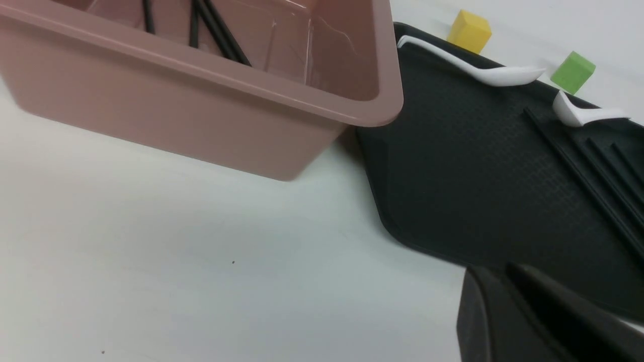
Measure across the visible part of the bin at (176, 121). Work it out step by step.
Actual size: about 20.2 cm
Edge pixels: (8, 90), (401, 90)
Size in the image = 401 - 8 = 393 px
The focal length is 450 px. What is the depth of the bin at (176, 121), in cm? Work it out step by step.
Depth = focal length * actual size / size in the image = 450 * 20.2 / 393 = 23.1 cm
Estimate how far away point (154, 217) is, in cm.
24.0
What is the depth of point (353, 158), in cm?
33.3
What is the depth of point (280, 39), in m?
0.405
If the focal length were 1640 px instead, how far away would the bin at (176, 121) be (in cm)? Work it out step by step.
Depth = focal length * actual size / size in the image = 1640 * 20.2 / 393 = 84.3 cm
